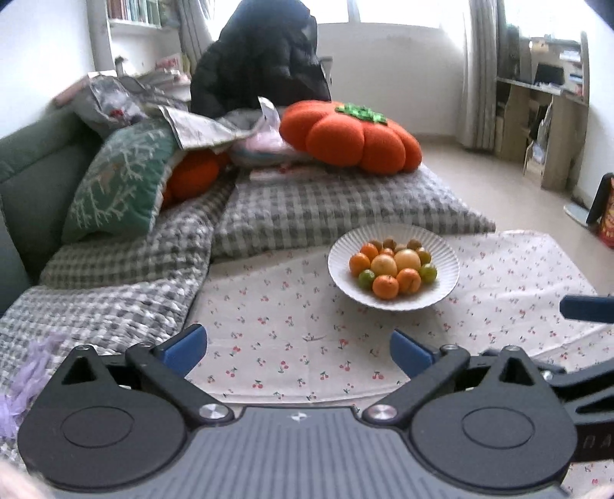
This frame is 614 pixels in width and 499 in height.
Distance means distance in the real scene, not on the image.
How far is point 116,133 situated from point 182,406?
2.875ft

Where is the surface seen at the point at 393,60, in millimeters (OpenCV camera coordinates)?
(780, -1668, 1826)

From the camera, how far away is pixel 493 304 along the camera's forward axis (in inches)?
15.11

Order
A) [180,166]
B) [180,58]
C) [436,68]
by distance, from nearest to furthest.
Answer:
1. [180,166]
2. [180,58]
3. [436,68]

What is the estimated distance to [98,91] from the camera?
699 mm

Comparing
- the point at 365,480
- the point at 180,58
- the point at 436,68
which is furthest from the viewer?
the point at 436,68

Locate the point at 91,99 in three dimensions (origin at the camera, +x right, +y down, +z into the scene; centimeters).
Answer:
(-69.6, -54.7, 65.3)

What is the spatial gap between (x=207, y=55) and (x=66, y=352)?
1.320 metres

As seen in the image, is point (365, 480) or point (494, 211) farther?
point (494, 211)

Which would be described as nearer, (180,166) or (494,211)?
(180,166)

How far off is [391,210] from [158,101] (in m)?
0.956

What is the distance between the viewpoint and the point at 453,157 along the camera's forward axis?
75.93 inches

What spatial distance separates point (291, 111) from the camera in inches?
25.75

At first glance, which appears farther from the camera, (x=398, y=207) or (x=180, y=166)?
(x=180, y=166)

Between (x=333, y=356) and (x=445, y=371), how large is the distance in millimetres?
305

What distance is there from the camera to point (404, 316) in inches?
15.69

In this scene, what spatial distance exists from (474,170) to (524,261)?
5.445ft

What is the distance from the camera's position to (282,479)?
0.040 metres

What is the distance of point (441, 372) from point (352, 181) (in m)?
0.598

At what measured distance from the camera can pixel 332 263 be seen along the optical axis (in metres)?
0.452

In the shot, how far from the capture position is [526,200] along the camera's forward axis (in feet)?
4.399

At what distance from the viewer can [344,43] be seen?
1794 mm

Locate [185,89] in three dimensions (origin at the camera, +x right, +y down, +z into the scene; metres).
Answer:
(-0.566, -0.865, 1.160)
